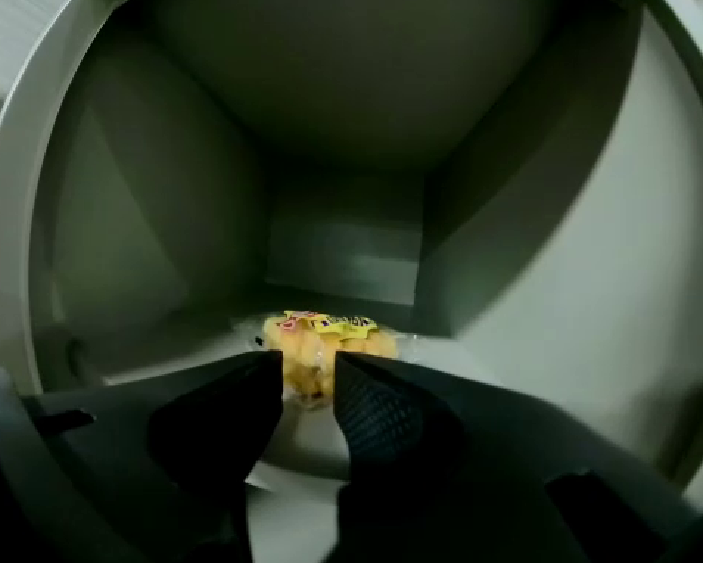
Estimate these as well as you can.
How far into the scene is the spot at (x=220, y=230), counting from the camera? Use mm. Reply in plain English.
The spot at (x=220, y=230) is at a depth of 235 millimeters.
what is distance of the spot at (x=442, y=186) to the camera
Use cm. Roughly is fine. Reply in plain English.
From where the picture was taken, the spot at (x=442, y=186) is about 31 centimeters away.
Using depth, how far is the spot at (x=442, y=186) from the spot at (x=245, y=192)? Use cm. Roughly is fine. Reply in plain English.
The Euclidean distance from the spot at (x=442, y=186) to the spot at (x=245, y=192) measures 29 centimeters.
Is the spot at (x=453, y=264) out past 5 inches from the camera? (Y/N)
Y
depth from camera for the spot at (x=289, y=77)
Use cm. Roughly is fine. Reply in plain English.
The camera is separated from the spot at (x=289, y=77) by 14 centimeters.
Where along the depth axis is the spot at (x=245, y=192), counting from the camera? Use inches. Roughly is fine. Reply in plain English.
The z-distance from the camera to the spot at (x=245, y=192) is 11 inches.
